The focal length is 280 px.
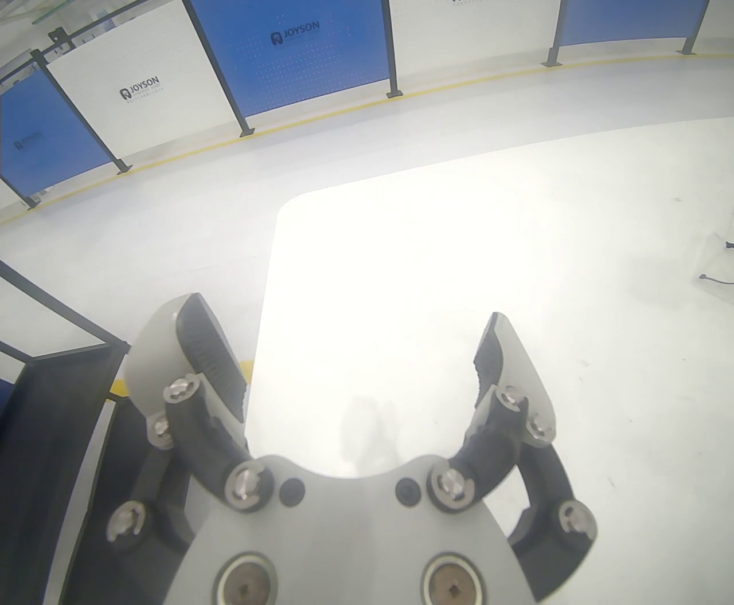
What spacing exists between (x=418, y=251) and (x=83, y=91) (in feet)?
12.004

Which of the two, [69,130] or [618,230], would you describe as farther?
[69,130]

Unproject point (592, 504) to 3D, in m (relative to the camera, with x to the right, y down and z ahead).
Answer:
(0.158, 0.135, 0.168)

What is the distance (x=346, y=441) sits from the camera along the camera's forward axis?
0.226 m

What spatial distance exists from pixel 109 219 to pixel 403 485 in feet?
10.164

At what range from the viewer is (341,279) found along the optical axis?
13.33 inches

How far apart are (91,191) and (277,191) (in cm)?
247.2

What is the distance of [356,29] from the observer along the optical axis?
209.3 centimetres

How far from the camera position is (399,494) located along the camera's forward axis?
0.062m

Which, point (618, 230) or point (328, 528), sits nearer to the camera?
point (328, 528)

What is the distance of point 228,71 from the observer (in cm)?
225.4

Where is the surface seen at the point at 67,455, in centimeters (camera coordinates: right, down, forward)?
(-70.7, 37.5, 60.8)

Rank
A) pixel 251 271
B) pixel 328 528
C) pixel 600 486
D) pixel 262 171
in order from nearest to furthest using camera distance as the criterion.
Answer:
pixel 328 528 → pixel 600 486 → pixel 251 271 → pixel 262 171

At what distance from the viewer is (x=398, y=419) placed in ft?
0.748

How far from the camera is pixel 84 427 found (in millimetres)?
635

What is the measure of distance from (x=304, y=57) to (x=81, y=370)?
274.5cm

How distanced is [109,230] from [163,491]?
285.4 centimetres

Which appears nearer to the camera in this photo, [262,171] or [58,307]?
[58,307]

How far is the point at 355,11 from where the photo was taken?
199.2 cm

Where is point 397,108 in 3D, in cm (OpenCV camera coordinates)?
(34.5, -165.6, 228.9)

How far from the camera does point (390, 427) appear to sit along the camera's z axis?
225mm

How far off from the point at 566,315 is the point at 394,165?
1786 millimetres

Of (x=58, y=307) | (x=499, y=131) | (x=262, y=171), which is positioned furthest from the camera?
(x=262, y=171)
